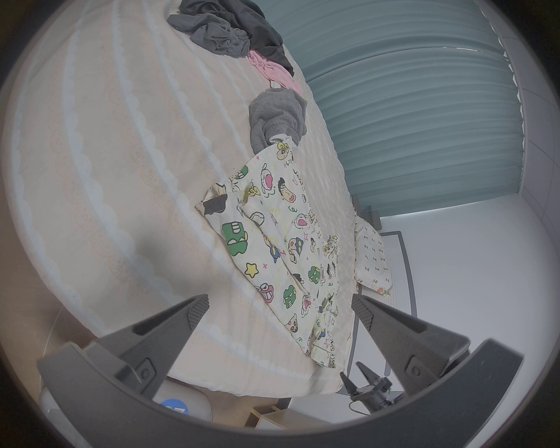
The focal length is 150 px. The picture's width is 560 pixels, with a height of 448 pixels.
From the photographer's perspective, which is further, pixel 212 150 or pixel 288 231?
pixel 288 231

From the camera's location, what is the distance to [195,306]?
7.2 centimetres

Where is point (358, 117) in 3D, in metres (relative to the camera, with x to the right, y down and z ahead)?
(0.733, -0.987, 1.118)

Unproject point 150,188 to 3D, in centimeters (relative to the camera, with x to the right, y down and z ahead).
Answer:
(-13.7, -3.8, 12.9)

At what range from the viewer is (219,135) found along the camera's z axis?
0.22 meters

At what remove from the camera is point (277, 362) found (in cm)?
23.8

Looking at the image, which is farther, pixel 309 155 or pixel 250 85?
pixel 309 155

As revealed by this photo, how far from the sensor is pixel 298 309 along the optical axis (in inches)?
12.28

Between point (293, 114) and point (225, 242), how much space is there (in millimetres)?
306

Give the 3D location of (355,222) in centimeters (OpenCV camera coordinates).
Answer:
(71.2, -1.9, 131.4)

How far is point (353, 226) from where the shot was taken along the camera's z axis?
1157 millimetres

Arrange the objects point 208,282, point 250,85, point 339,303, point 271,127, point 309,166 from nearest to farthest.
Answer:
point 208,282
point 271,127
point 250,85
point 309,166
point 339,303

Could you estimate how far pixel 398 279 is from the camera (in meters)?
1.02

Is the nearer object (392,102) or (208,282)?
(208,282)

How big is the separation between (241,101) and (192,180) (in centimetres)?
23.5

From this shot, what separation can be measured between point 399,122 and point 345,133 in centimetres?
54.3

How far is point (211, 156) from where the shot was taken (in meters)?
0.20

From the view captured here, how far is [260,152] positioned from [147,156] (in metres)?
0.20

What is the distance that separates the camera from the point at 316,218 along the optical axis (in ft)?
1.48

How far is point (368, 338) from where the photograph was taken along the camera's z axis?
0.79 m

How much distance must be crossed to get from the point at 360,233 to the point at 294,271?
1.12m

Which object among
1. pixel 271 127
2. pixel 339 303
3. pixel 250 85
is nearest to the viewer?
pixel 271 127

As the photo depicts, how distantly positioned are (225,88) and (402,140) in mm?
1626
